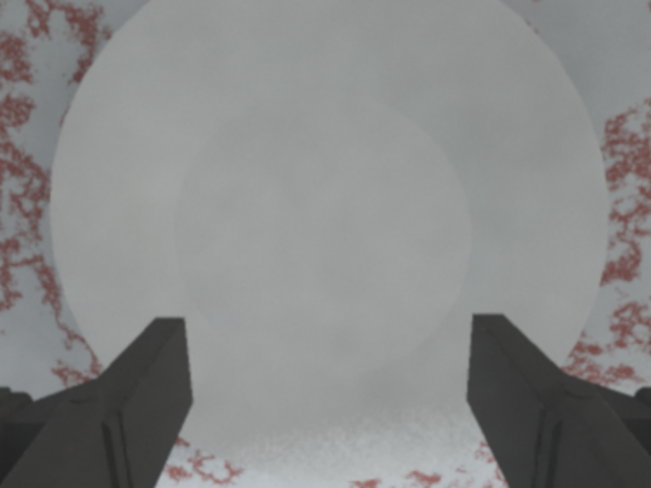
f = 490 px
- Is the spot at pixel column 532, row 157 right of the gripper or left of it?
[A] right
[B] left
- A
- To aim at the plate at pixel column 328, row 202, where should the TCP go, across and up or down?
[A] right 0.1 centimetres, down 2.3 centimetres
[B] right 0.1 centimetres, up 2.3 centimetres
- B
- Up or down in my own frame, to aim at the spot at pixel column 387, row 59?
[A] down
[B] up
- B
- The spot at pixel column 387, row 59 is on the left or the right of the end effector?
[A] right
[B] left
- A
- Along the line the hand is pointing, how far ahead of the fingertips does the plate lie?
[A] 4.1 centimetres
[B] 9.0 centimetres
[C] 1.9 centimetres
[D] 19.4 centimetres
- B
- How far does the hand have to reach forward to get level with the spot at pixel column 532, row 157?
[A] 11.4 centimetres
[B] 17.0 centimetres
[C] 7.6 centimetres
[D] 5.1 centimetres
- C
